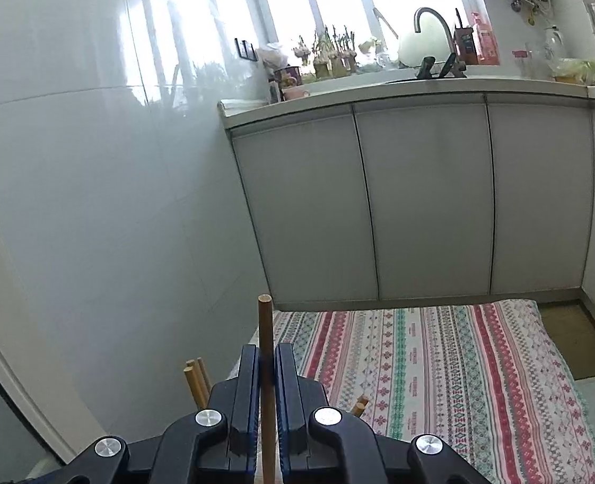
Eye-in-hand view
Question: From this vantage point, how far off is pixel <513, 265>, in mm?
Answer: About 930 mm.

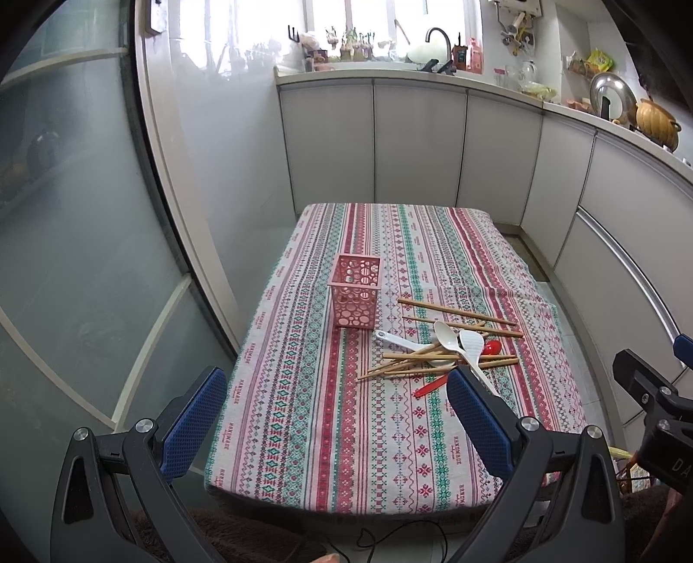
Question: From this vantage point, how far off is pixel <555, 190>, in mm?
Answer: About 813 mm.

